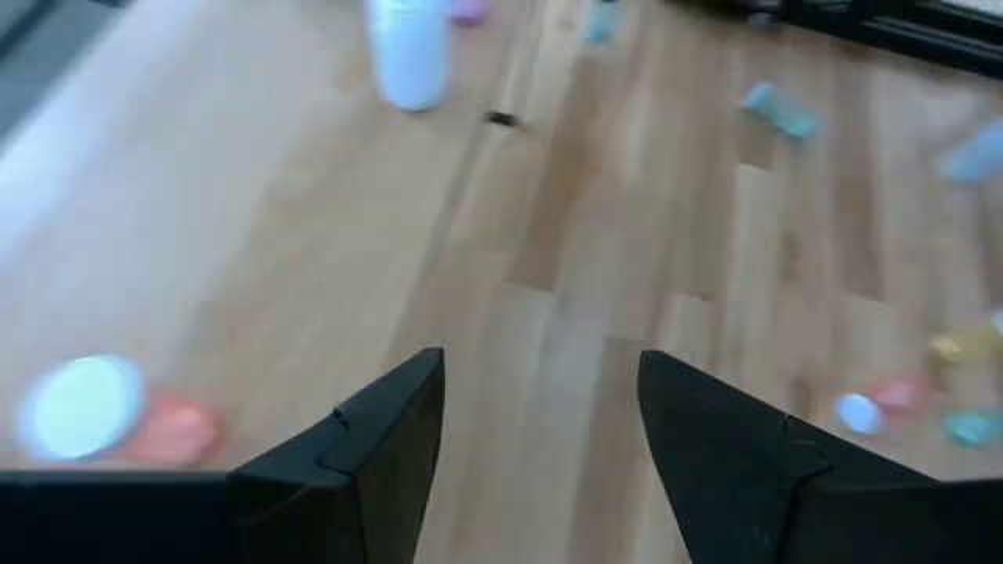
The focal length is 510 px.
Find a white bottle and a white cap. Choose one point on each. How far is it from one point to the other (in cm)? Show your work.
White bottle: pixel (423, 39), depth ≈ 22.3 cm
White cap: pixel (85, 400), depth ≈ 13.0 cm
Difference in the image plane ≈ 15.6 cm
Depth difference = 22.3 − 13.0 = 9.3 cm
Total distance = √(difference in the image plane² + depth difference²) = √(15.6² + 9.3²) = 18.2 cm
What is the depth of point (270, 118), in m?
0.238
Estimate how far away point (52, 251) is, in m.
0.207
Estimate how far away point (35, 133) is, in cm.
22.7
